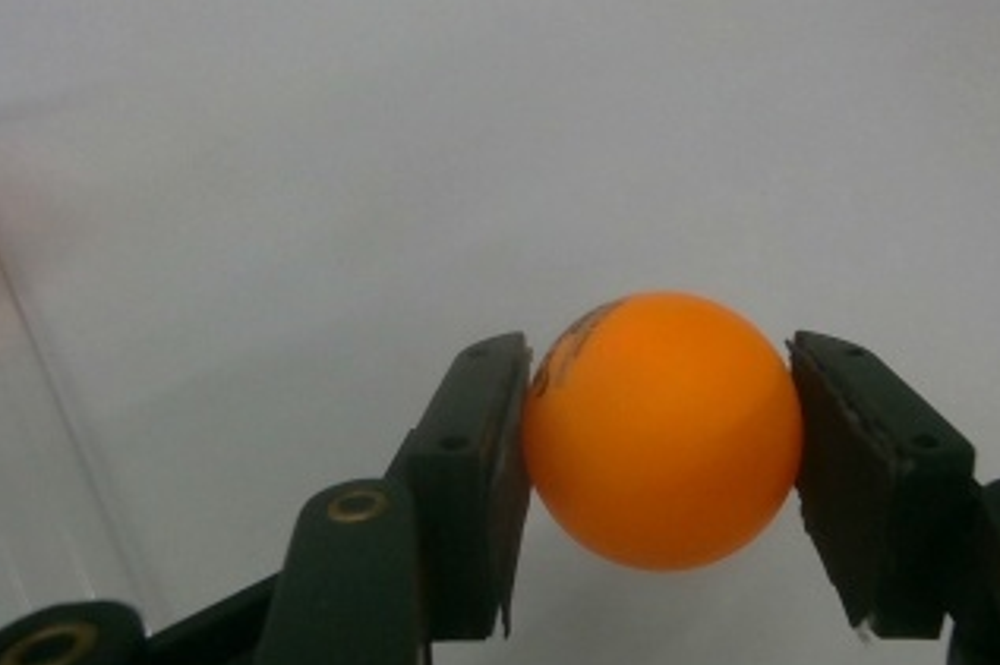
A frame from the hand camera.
The distance between the lens and the orange ball is 8.0 cm.
The true width of the orange ball is 3.5 cm.
